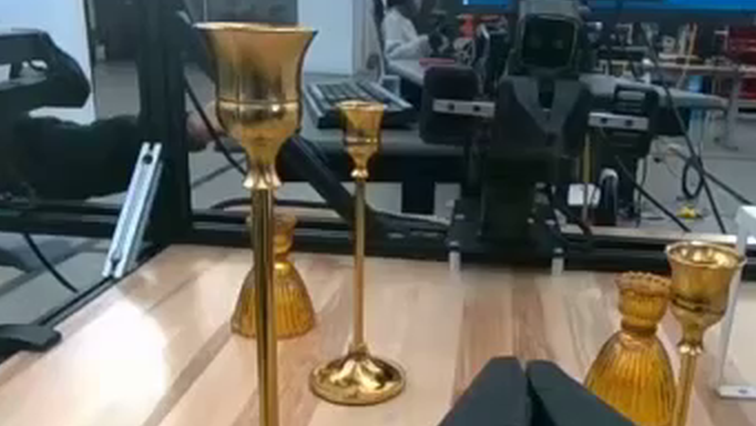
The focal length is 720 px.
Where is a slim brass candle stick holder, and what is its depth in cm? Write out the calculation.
Location: (358, 380)
Endpoints: (358, 103), (358, 404)
Size in pixels = 404 - 103 = 301 px
Real size: about 19.6 cm
Depth = focal length * real size / size in pixels = 720 * 19.6 / 301 = 46.9 cm
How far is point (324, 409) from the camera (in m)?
0.470
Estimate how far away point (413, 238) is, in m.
0.761
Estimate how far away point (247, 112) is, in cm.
19.1
